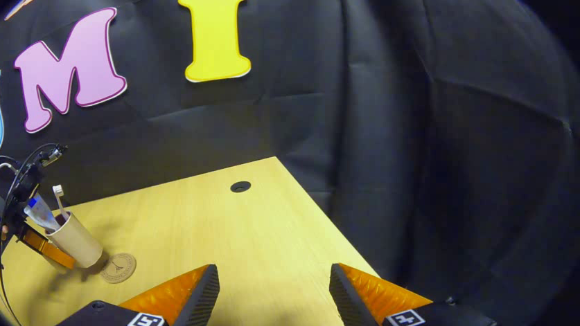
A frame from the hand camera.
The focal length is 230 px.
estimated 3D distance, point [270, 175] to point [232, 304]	40.6 centimeters
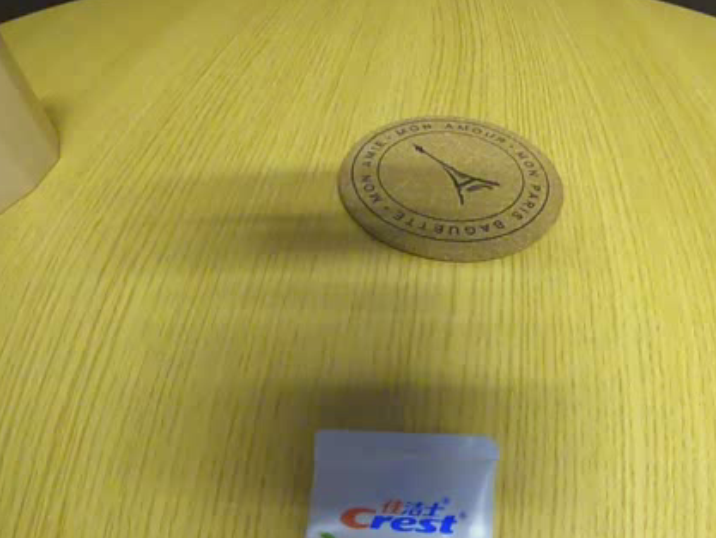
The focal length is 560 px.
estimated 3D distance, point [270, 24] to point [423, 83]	13.9 centimeters
